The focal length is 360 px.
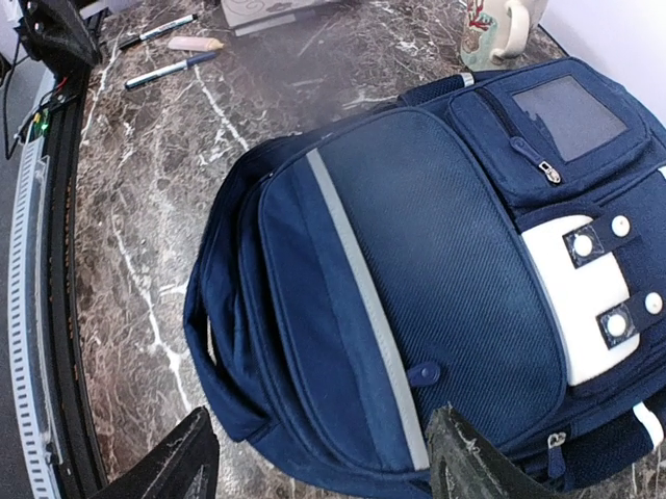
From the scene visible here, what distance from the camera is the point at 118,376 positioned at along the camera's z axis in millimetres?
289

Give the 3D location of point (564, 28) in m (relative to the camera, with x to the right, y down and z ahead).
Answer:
(0.371, -0.340, 0.387)

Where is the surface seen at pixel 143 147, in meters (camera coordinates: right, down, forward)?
(-0.218, -0.124, 0.381)

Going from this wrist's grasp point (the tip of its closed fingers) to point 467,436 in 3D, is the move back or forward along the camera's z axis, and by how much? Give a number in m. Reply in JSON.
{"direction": "back", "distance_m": 0.020}

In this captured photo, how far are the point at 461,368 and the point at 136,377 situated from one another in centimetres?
27.8

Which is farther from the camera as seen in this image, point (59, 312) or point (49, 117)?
point (49, 117)

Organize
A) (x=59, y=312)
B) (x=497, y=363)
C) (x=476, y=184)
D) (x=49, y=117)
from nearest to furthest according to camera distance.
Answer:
(x=497, y=363), (x=476, y=184), (x=59, y=312), (x=49, y=117)

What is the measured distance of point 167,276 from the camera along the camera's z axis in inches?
12.63

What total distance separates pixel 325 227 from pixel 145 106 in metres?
0.341

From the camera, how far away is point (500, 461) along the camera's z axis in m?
0.062

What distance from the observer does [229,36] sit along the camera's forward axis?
17.31 inches

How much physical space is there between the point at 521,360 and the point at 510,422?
0.038 metres

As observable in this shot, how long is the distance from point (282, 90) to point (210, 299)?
0.279m

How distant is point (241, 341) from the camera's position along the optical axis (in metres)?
0.214

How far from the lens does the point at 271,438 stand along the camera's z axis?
0.675 ft

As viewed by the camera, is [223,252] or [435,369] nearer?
[435,369]

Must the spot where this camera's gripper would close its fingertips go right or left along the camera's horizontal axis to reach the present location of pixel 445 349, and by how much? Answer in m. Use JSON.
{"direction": "right", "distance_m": 0.071}

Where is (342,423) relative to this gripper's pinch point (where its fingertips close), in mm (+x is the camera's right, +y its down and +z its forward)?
(11, 47, 92)

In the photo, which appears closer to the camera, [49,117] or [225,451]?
[225,451]

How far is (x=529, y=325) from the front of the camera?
0.614 ft

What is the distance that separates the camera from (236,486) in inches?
9.86

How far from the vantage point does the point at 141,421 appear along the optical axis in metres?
0.274

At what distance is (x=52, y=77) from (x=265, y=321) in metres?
0.645

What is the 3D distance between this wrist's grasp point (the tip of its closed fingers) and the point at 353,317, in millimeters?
117

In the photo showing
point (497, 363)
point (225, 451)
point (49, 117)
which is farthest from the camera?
point (49, 117)

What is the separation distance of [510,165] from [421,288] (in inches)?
4.37

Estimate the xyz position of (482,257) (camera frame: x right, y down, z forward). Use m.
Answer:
(0.098, 0.005, 0.205)
